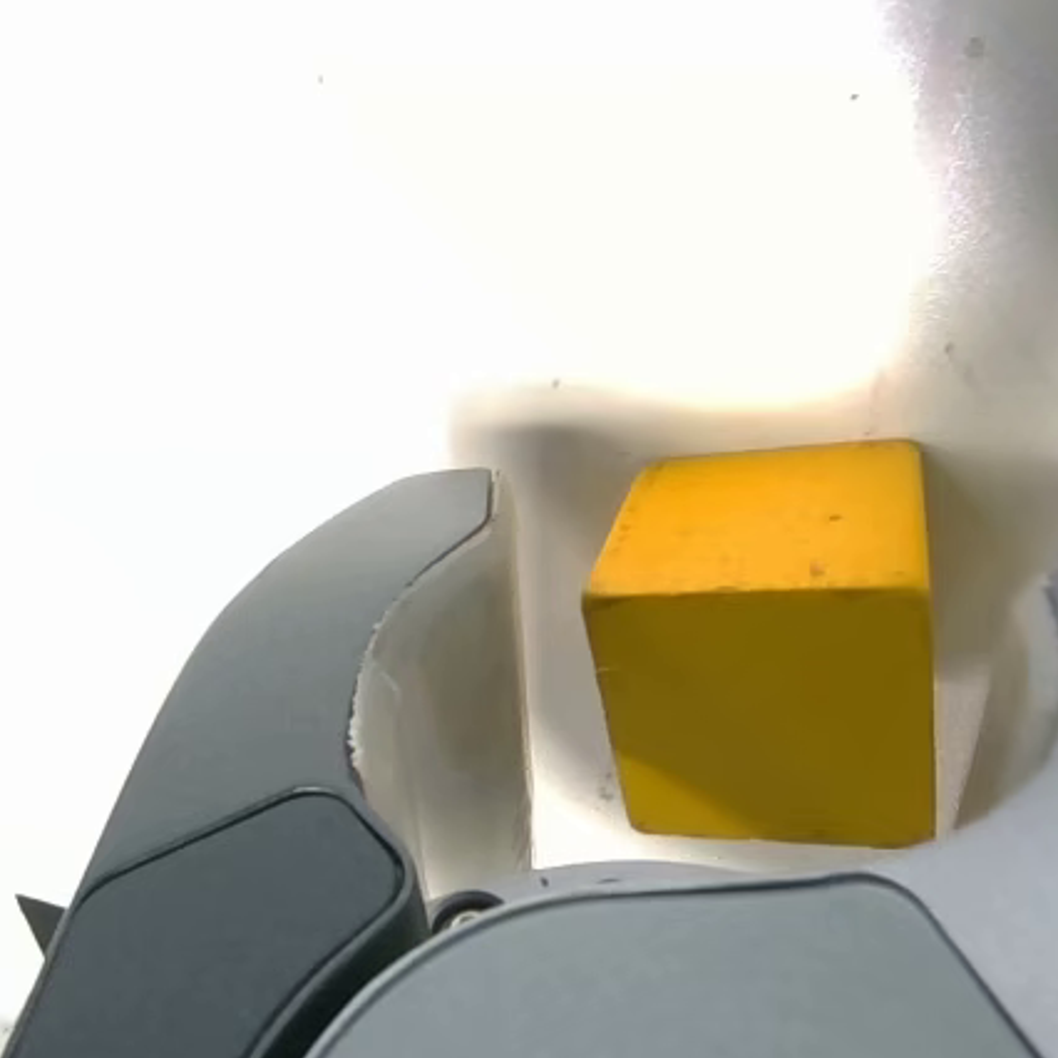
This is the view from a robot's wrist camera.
The depth of the yellow cube at (756, 602) is 11 cm.
A grasp on the yellow cube at (756, 602) requires a jaw opening of about 4 cm.
